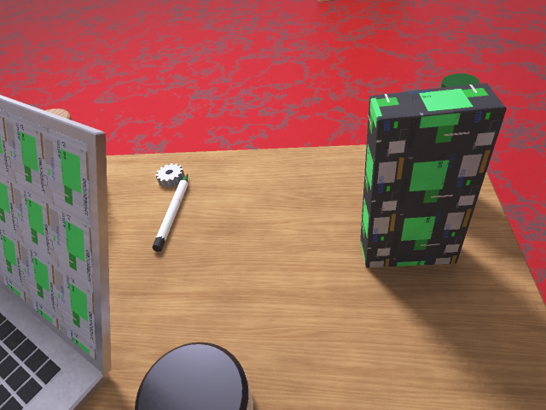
Seen from the camera, point (429,172) lies at a depth of 320 mm.
The estimated depth of the pen @ (170,215) from the camera is 468 mm.
Between the box @ (425,172) and the gear @ (170,175), the greater distance from the camera belongs to the gear.
The vector from the box @ (425,172) to the pen @ (170,215) has a length of 280 mm.
Along the camera's viewing axis, point (369,392) is 318 mm out.
Of point (179,186) and point (478,102), the one with the larger depth is point (179,186).
